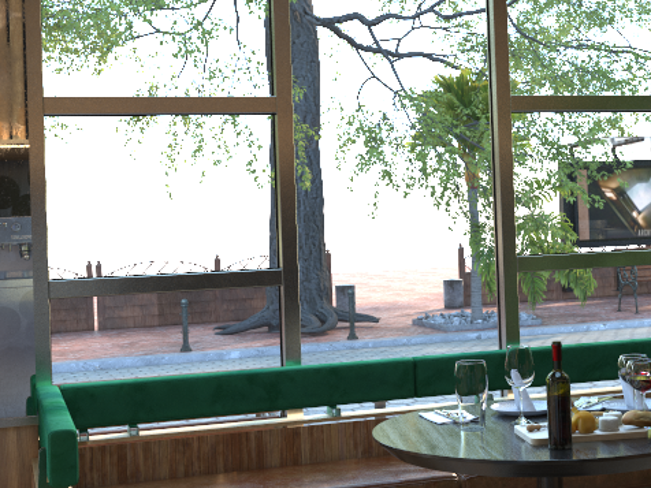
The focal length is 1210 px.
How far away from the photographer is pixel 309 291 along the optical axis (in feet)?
16.5

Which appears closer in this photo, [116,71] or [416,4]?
[116,71]

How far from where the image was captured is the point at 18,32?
4.30m

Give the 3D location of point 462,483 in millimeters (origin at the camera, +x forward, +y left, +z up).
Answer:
(4491, -510, -880)

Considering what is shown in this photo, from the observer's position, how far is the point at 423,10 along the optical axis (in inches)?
203

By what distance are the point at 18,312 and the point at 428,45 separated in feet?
6.65

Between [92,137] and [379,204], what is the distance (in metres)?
1.20

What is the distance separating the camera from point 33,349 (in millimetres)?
4331

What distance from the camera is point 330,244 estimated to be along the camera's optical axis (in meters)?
5.05

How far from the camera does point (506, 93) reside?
519cm

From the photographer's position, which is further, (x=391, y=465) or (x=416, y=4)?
(x=416, y=4)

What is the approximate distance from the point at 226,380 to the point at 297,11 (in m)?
1.53

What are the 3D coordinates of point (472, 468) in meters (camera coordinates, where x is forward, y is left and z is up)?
(3.35, -0.41, -0.62)

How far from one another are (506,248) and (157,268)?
1473mm

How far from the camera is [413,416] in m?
4.07

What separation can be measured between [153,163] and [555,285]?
1.82m

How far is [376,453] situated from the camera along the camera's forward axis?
490 cm

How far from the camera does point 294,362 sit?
4.96m

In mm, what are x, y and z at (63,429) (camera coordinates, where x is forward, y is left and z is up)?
(3598, 747, -532)

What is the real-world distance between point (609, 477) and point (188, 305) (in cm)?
178

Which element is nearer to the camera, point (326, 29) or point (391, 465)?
point (391, 465)
